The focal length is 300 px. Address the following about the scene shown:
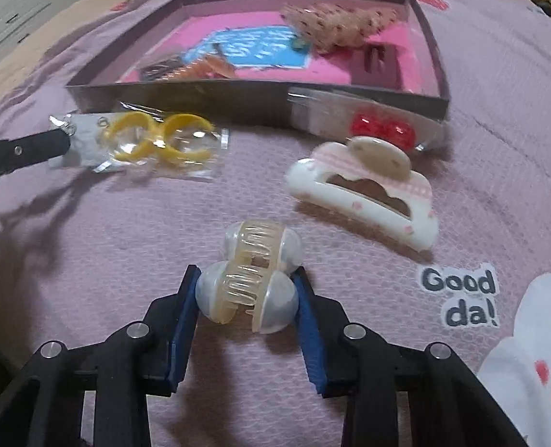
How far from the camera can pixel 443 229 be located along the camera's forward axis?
0.441ft

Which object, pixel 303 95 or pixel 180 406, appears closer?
pixel 180 406

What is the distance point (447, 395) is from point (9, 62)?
4.025 feet

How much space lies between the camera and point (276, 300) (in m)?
0.098

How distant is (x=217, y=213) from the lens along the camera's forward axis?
0.153 meters

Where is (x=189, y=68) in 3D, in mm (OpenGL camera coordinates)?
(-68, 125, -207)

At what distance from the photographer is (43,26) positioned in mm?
785

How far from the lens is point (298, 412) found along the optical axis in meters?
0.103

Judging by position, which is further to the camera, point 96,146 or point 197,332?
point 96,146

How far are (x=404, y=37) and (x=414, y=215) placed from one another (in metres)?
0.224

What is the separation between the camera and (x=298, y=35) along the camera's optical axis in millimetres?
218

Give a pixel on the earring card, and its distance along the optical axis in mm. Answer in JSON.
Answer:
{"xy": [85, 128], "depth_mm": 166}

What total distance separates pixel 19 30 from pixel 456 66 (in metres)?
2.534

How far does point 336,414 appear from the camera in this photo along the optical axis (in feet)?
0.331

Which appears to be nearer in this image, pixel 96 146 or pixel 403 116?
pixel 403 116

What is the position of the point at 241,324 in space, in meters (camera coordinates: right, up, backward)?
(-0.014, -0.044, -0.123)

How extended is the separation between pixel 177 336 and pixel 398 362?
6.2cm

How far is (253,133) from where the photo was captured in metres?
0.179
